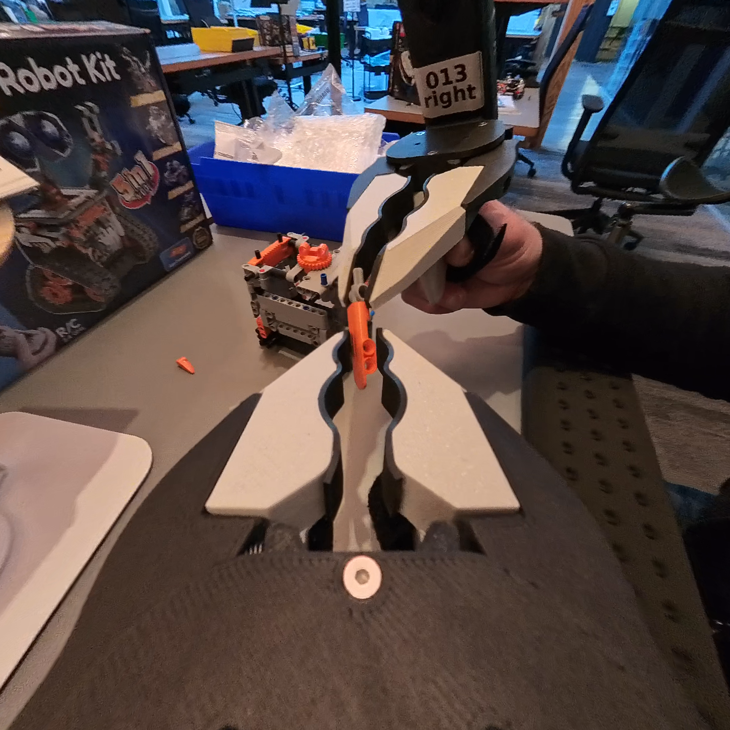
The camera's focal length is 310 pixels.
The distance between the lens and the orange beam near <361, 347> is 13.1 cm.
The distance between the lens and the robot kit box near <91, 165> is 29.3 cm.
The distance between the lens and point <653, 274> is 26.0 cm.
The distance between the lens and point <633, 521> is 20.4 cm.
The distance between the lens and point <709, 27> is 108.1 cm.
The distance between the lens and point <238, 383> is 29.8 cm.
